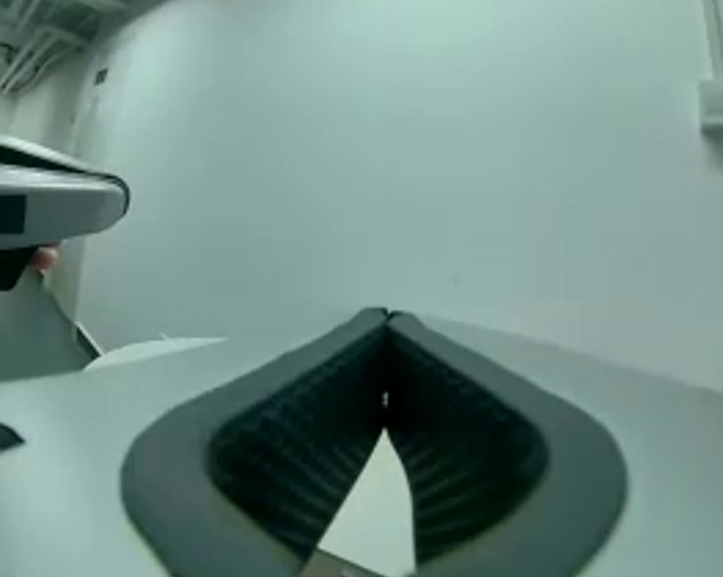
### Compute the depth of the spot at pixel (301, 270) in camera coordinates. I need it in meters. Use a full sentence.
The estimated depth of the spot at pixel (301, 270) from the camera is 1.177 m.

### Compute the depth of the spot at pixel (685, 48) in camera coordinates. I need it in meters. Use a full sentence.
The estimated depth of the spot at pixel (685, 48) from the camera is 0.551 m.

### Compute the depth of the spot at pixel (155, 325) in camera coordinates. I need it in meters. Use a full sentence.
The estimated depth of the spot at pixel (155, 325) from the camera is 1.692 m.

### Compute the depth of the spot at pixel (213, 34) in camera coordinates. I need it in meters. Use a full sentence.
The estimated depth of the spot at pixel (213, 34) from the camera is 1.485 m.

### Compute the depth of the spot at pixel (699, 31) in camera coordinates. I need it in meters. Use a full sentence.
The estimated depth of the spot at pixel (699, 31) from the camera is 0.527 m.

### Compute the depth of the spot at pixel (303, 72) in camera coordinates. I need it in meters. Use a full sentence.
The estimated depth of the spot at pixel (303, 72) from the camera is 1.148 m.

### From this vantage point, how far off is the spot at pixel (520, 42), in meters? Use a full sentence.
Along the camera's viewing axis, the spot at pixel (520, 42) is 0.746 m out.

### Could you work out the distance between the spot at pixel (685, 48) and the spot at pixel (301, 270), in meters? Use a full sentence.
The Euclidean distance from the spot at pixel (685, 48) to the spot at pixel (301, 270) measures 1.059 m.

